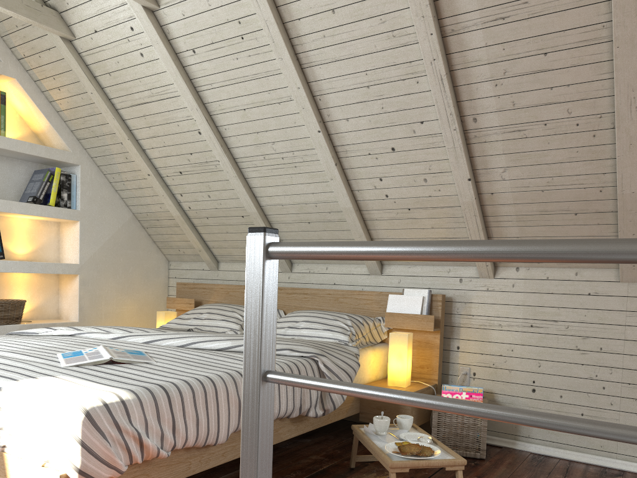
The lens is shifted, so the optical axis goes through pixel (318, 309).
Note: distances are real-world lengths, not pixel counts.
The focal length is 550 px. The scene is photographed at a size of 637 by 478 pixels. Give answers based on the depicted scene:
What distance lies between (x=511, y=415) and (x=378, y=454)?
1.34 meters

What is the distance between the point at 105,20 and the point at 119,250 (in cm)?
144

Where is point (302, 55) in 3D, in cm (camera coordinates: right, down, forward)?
(-7, -102, 219)

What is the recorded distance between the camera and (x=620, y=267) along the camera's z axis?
227 centimetres

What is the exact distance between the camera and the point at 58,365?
173 centimetres

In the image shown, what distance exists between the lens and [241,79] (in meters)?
2.41

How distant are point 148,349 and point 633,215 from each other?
190cm

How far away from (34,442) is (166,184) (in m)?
2.13

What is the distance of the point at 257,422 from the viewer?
734 mm

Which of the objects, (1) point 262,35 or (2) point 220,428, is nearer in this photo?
(2) point 220,428

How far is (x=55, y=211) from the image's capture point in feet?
10.4

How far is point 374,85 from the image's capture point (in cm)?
216

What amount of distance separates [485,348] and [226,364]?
1.36 m

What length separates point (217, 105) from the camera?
8.47 ft

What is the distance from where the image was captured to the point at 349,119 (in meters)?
2.33

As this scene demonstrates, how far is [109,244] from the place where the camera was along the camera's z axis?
137 inches

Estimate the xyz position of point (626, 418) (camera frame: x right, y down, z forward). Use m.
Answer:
(1.31, 0.46, 2.33)

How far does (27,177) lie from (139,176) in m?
0.65

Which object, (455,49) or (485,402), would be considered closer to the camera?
(455,49)

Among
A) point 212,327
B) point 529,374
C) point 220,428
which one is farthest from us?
point 212,327

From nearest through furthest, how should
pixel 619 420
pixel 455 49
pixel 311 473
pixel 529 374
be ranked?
pixel 455 49 < pixel 311 473 < pixel 619 420 < pixel 529 374

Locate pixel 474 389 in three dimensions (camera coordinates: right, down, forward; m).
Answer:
(0.74, 0.37, 2.57)

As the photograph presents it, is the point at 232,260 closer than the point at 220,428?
No
